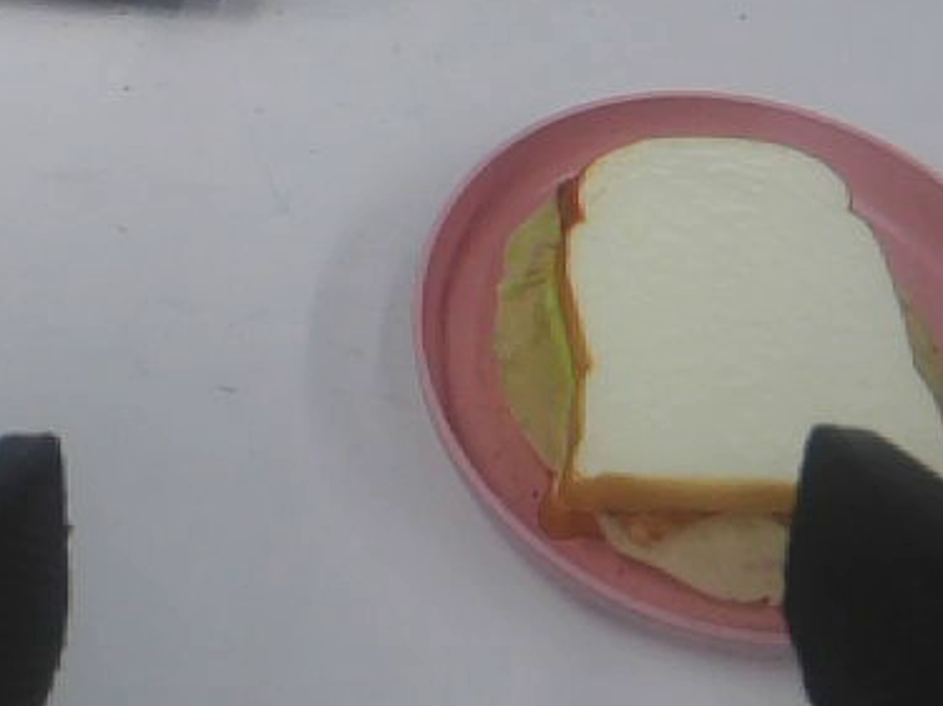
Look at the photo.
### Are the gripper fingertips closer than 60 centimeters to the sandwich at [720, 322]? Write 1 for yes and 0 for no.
1

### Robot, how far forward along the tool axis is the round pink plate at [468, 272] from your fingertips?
Looks like 29.2 centimeters.

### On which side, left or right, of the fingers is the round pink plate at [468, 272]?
For the round pink plate at [468, 272], it's right.

